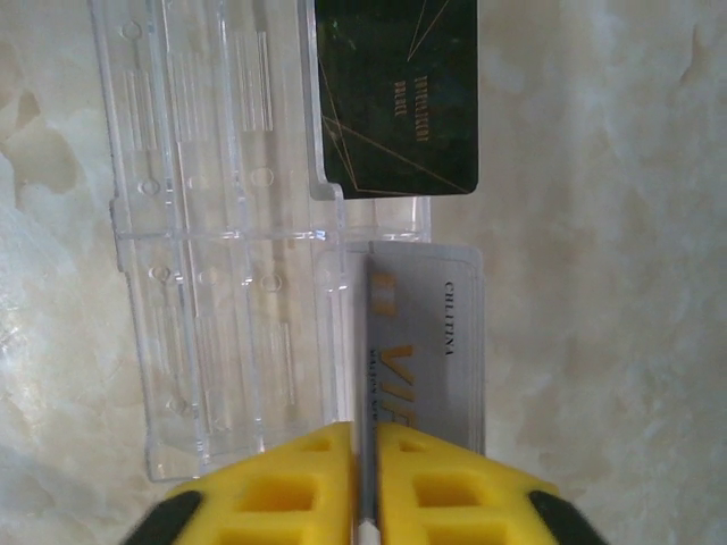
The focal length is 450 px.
Nearer to camera: point (x=592, y=75), or point (x=433, y=253)?
point (x=433, y=253)

Taking 440 mm as the threshold, is point (x=266, y=170) beyond it from the camera? Answer yes or no.
no

Determine whether point (x=445, y=397) is positioned at a distance of less than 71 mm from the camera. Answer yes or no.
no

distance camera point (x=384, y=521)
Answer in mm.
60 mm

How far away does point (x=92, y=479) sit from the point where this was shot, in mm?
202 mm

How far does point (x=400, y=132) lie from the point of view of this shot, in mm?
109 mm

